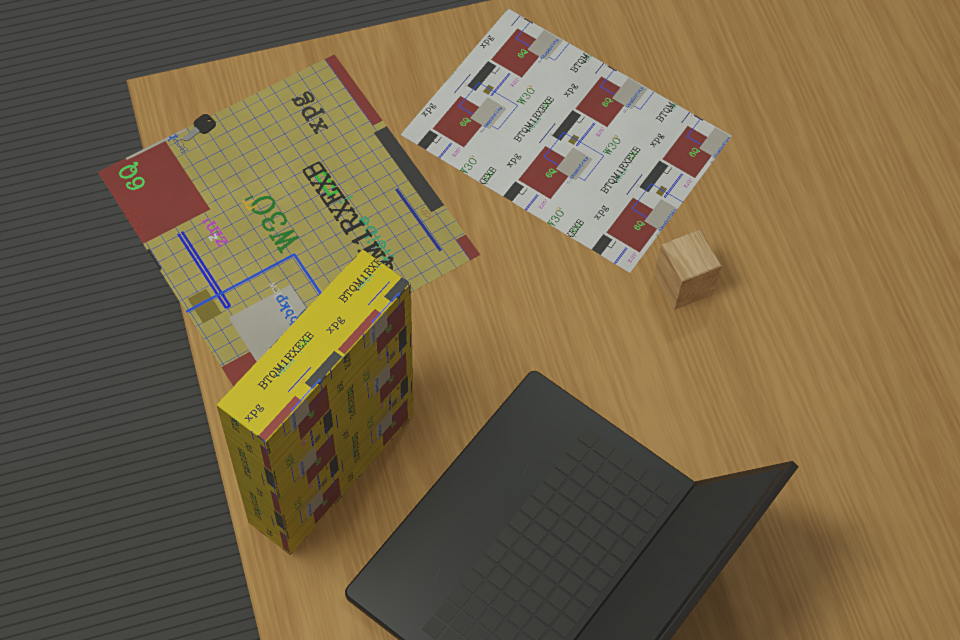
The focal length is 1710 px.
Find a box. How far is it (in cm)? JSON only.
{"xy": [322, 401], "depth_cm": 145.3}
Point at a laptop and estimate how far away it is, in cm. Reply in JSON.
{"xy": [559, 533], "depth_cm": 164.6}
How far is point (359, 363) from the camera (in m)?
1.48
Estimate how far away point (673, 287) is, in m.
1.75
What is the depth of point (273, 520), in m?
1.58
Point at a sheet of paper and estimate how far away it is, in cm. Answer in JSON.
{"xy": [567, 138], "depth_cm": 186.7}
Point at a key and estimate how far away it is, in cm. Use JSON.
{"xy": [201, 126], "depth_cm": 185.8}
